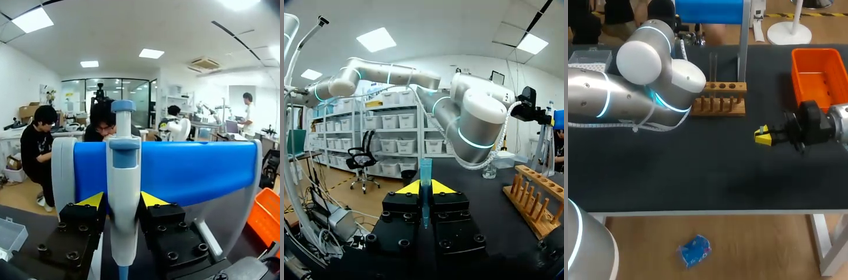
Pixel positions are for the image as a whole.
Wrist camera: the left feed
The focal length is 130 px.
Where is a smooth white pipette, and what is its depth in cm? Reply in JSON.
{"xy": [123, 186], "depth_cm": 8.2}
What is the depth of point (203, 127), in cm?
260.4
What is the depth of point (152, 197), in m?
0.092
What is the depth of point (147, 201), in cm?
8.5
